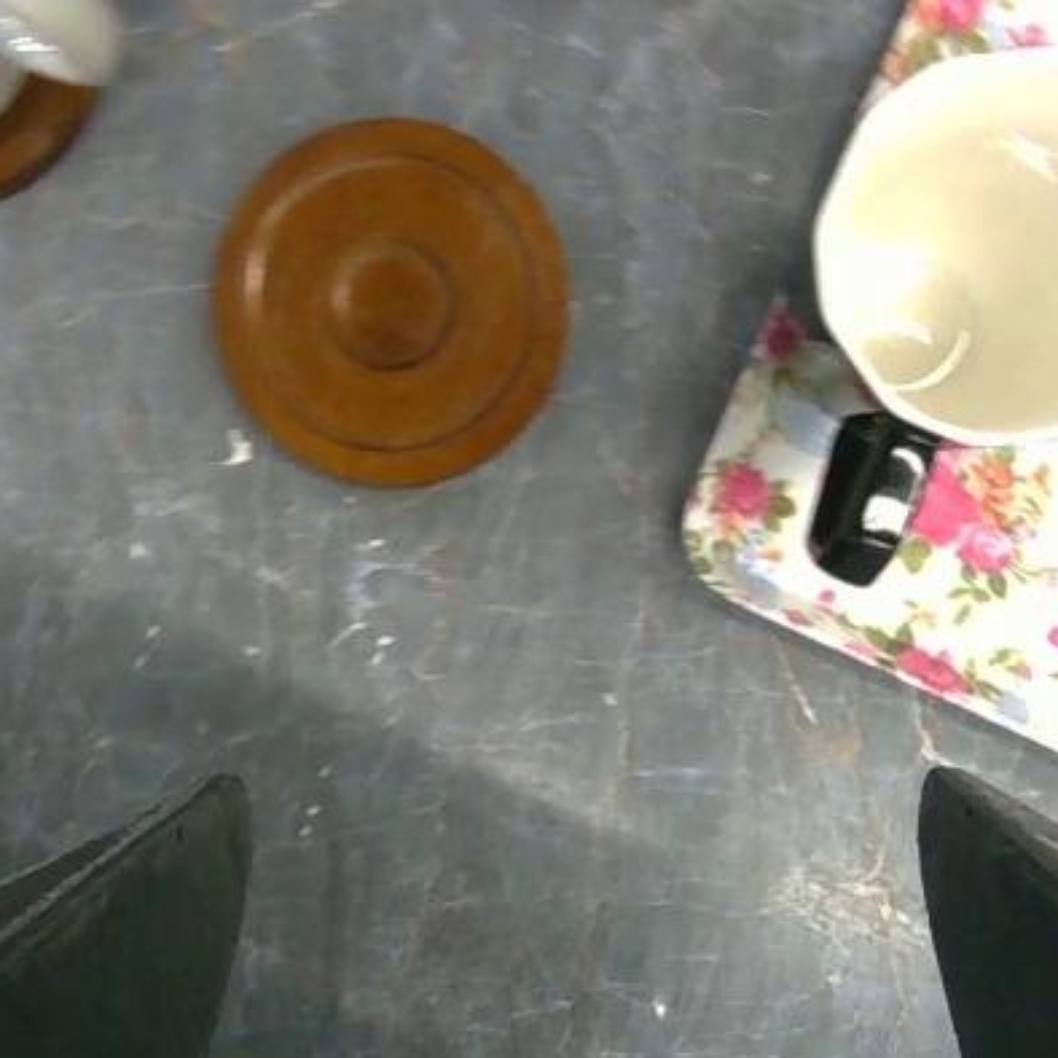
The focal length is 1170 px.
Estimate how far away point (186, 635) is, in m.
0.374
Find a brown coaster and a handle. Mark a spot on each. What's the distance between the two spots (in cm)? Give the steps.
Brown coaster: pixel (388, 283), depth ~ 35.5 cm
Handle: pixel (73, 55), depth ~ 28.7 cm
Offset across the image ~ 7.6 cm
Depth offset = 35.5 - 28.7 = 6.8 cm
Straight-line distance = sqrt(offset across the image**2 + depth offset**2) = sqrt(7.6**2 + 6.8**2) = 10.2 cm
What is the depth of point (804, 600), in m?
0.367
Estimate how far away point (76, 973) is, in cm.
9.8
